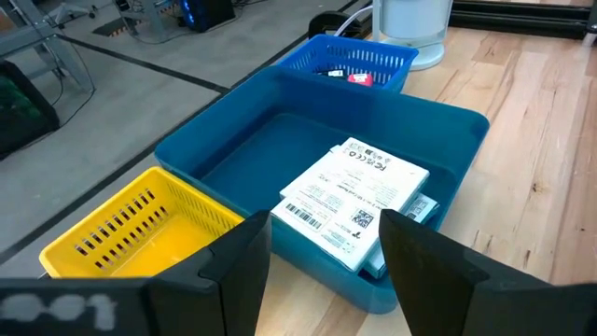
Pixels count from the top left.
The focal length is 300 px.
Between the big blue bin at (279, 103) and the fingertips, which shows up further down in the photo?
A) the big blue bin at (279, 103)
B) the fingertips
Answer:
B
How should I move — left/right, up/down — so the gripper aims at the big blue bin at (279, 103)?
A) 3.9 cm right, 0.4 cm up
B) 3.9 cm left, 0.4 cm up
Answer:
B
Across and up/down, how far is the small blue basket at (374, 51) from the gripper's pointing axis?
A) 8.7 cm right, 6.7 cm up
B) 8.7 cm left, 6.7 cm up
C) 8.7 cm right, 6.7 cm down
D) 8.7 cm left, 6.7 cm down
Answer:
A
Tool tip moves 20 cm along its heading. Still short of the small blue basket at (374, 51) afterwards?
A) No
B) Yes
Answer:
B
